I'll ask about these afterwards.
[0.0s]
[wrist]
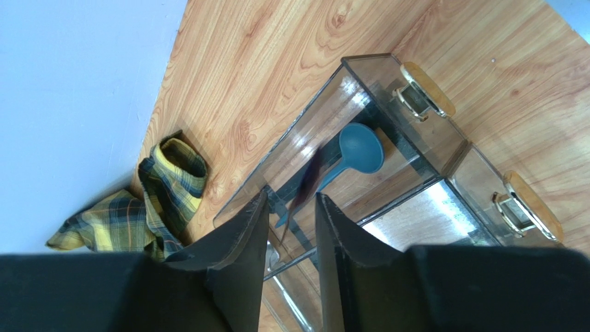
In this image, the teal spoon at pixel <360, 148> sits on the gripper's right.
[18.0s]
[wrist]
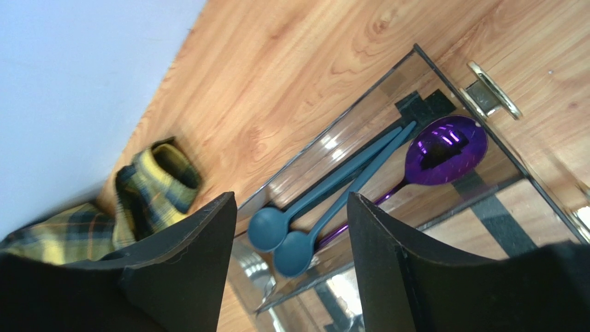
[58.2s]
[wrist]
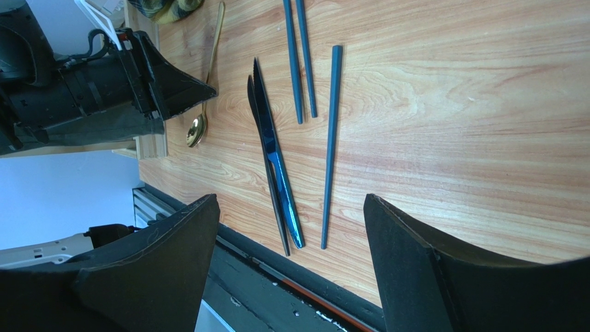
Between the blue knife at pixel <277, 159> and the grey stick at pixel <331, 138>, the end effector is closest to the grey stick.
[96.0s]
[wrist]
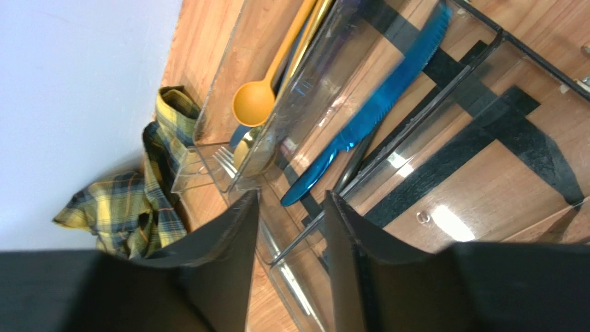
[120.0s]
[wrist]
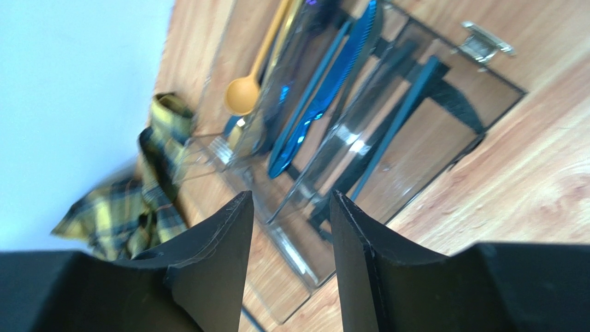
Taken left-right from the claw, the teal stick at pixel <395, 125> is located 9.2 cm right.
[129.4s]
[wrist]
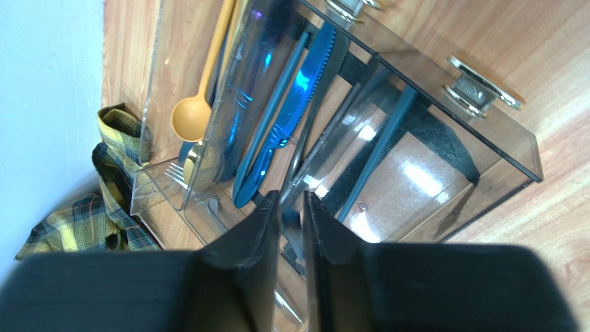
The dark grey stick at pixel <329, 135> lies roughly 9.6 cm from the fingertips.
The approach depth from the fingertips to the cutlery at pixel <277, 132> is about 10.4 cm.
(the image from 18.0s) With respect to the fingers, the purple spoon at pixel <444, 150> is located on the right.
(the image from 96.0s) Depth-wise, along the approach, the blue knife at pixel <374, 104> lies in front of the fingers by 9.9 cm.
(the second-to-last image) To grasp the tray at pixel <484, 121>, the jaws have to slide right.
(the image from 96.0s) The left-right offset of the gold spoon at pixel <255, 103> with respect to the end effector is 3.4 cm left.
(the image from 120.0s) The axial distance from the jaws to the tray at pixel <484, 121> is 8.4 cm.
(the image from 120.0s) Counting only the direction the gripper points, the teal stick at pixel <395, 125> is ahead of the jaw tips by 11.3 cm.
